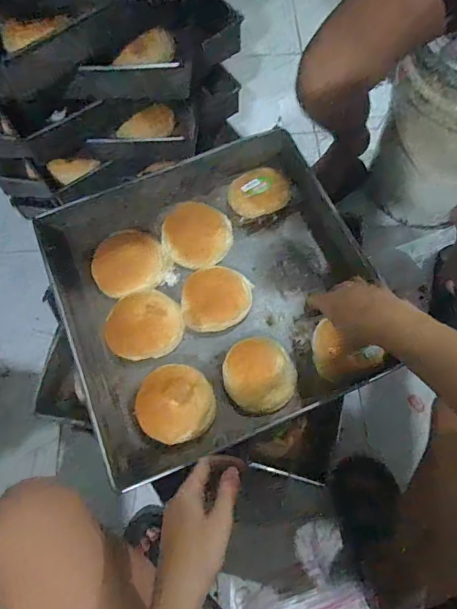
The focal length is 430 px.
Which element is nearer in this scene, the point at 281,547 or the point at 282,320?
the point at 282,320

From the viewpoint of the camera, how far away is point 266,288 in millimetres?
633

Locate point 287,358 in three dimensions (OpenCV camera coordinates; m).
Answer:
(0.078, 0.071, 0.567)

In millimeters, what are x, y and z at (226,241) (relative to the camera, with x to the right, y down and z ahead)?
(-3, -94, 643)

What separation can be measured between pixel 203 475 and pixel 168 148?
52.3 cm

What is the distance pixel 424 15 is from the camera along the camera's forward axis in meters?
0.545

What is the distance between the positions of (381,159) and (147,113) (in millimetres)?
538

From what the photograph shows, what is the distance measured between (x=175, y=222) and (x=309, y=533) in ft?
1.884

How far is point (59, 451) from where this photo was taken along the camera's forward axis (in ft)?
2.730

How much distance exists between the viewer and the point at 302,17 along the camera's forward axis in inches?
48.79

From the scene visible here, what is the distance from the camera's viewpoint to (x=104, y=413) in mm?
557

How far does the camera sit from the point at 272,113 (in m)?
1.063

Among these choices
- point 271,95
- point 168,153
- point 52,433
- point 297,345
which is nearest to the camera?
point 297,345

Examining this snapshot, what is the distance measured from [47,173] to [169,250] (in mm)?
277

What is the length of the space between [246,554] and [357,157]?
0.842 m

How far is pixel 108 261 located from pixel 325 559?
1.998ft

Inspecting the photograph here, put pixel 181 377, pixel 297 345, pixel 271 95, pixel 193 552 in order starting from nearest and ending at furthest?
pixel 193 552 < pixel 181 377 < pixel 297 345 < pixel 271 95

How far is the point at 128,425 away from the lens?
0.561 metres

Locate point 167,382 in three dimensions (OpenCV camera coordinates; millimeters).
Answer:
(-75, 96, 526)

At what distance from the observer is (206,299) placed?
586mm

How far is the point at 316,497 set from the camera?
756 mm

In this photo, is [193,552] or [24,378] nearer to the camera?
[193,552]

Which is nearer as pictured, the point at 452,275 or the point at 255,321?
the point at 255,321
